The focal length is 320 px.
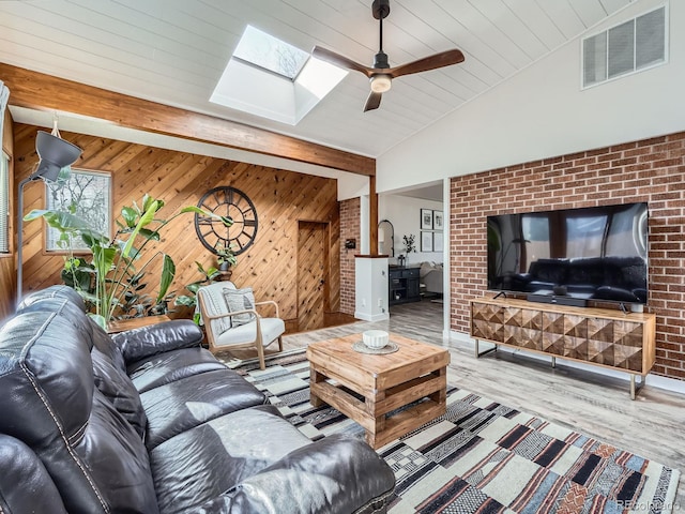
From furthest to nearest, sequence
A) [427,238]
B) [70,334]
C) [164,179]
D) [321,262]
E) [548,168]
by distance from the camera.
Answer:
[427,238]
[321,262]
[164,179]
[548,168]
[70,334]

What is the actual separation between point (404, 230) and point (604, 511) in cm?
647

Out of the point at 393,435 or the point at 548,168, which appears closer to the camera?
the point at 393,435

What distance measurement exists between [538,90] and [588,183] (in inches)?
46.7

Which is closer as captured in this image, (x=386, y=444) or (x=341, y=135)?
(x=386, y=444)

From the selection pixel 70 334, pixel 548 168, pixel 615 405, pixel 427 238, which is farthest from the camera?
pixel 427 238

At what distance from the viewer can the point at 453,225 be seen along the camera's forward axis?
14.5 feet

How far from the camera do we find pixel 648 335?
260 cm

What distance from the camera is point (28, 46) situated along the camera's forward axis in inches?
98.5

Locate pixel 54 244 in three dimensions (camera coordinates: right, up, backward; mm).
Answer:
(-3452, 147, -3803)

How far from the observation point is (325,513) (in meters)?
0.79

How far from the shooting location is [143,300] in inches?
160

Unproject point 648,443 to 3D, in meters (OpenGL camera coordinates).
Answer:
(1.97, -1.20, -2.04)

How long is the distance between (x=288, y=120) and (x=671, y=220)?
4.07m

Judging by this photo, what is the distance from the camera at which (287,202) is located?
577 cm

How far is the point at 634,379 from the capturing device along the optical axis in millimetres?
2631

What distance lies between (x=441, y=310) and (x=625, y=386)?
11.9 ft

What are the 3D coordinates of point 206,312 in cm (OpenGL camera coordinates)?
(-145, -58, -337)

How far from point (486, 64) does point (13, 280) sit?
220 inches

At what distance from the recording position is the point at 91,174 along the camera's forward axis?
4.01 m

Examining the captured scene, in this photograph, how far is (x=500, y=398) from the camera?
266 cm

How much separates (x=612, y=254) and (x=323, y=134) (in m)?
3.58

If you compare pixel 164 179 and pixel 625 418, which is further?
pixel 164 179
